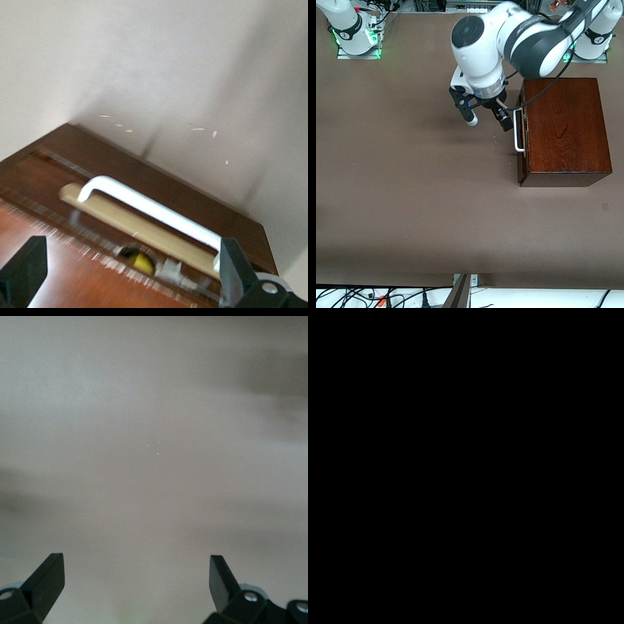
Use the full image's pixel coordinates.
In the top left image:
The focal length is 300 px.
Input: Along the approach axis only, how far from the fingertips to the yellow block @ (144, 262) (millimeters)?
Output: 103 mm.
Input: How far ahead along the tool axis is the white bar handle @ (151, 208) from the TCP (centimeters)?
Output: 13 cm.
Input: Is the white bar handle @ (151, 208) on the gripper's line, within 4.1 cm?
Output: Yes.
